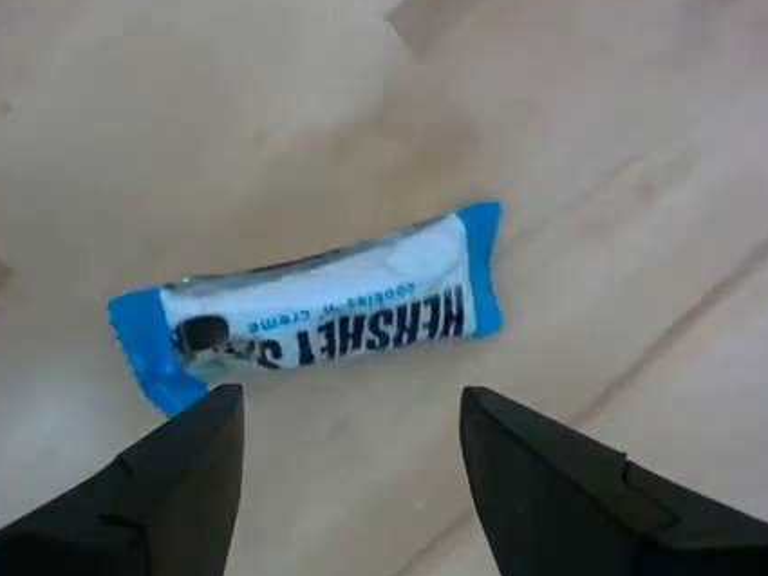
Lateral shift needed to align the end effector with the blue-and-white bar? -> 0.7cm left
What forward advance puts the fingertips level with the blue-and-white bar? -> about 2.0cm
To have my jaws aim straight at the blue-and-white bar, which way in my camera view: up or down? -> up
